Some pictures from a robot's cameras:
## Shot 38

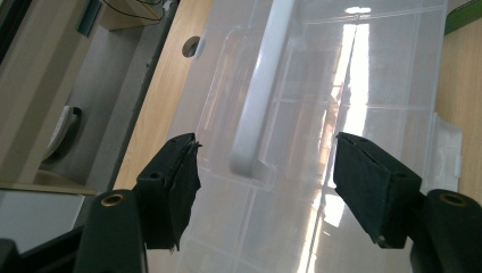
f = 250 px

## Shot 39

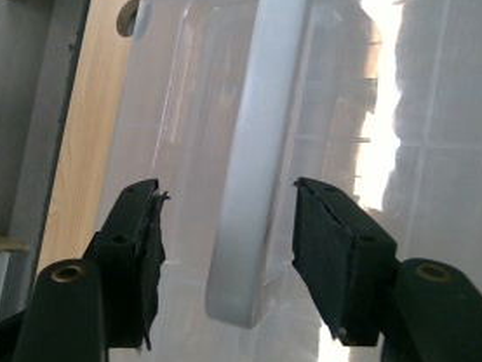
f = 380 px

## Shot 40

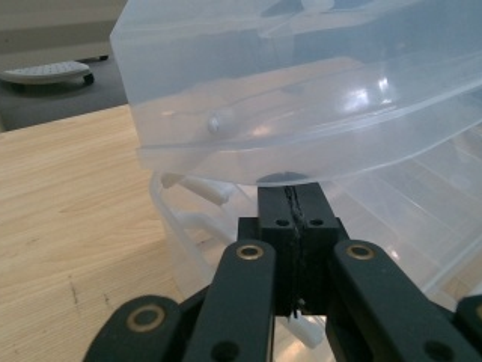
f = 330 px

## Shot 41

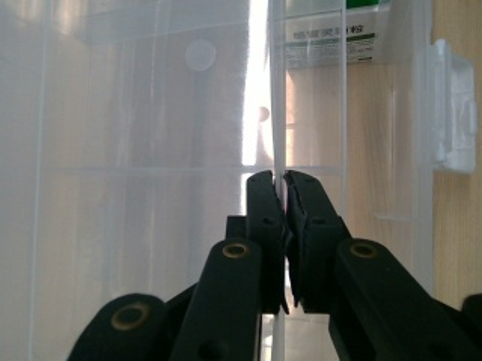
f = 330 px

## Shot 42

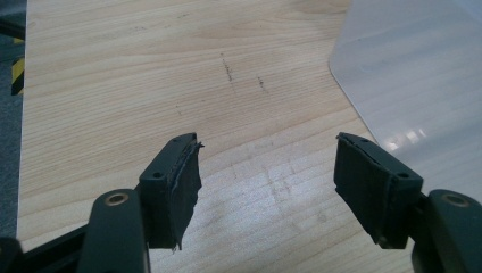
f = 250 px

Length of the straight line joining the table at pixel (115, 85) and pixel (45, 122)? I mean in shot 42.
0.052 meters
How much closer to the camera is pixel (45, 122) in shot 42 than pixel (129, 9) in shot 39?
0.279 meters
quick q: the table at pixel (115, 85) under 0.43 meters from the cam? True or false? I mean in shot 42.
true
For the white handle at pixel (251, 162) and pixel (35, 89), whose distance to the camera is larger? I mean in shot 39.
pixel (35, 89)
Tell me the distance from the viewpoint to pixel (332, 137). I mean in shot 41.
0.273 meters
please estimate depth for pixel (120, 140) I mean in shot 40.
0.429 meters
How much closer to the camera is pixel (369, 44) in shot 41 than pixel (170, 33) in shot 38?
0.311 meters
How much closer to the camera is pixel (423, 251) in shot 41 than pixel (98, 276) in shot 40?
0.114 meters
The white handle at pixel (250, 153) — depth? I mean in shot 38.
0.118 meters
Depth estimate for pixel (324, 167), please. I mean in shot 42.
0.156 meters
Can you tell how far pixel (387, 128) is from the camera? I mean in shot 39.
0.299 meters
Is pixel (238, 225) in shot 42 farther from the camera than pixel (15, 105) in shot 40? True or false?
false
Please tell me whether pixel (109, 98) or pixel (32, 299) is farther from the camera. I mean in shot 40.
pixel (109, 98)
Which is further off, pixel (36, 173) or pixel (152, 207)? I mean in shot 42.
pixel (36, 173)
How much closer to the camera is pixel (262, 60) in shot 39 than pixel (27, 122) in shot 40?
1.393 meters
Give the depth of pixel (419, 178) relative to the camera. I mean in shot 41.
0.167 meters
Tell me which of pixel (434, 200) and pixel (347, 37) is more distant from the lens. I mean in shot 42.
pixel (347, 37)
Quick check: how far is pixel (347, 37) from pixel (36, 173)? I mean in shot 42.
0.219 meters
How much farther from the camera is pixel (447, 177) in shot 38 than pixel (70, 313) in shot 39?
0.159 meters
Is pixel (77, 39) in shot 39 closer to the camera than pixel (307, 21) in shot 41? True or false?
false
